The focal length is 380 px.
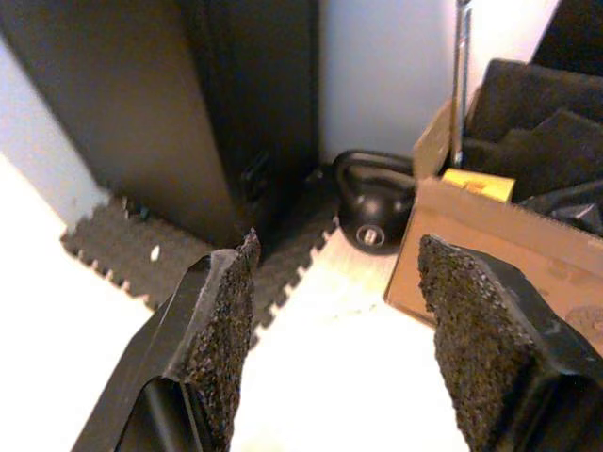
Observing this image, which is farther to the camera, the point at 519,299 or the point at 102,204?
the point at 102,204

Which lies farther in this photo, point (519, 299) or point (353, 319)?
point (353, 319)

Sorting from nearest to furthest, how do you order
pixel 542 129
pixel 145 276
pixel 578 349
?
pixel 578 349 → pixel 542 129 → pixel 145 276

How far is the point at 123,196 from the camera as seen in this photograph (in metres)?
0.94

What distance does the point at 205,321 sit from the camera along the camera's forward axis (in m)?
0.07

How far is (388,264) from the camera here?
83.3 centimetres

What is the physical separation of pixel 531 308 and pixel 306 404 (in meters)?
0.68

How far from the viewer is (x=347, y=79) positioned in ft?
2.98

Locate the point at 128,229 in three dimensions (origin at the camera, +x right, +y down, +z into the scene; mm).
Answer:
(-413, 17, 904)

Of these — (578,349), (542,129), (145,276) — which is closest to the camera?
(578,349)

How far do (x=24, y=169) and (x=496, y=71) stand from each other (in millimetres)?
935

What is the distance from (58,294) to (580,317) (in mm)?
952

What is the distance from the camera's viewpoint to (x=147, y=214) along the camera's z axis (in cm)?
91.6

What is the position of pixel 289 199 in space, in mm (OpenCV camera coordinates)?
(-30, -53, 890)

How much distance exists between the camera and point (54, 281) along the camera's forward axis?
837mm

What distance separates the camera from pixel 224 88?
530 mm

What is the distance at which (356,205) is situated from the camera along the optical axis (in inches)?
32.40

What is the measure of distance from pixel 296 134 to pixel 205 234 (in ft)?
0.96

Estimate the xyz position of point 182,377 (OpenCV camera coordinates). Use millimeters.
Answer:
(-19, 24, 60)

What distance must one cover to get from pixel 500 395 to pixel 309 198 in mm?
864

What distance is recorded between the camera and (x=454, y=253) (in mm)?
87

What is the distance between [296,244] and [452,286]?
0.78 metres

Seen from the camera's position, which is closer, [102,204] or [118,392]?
[118,392]
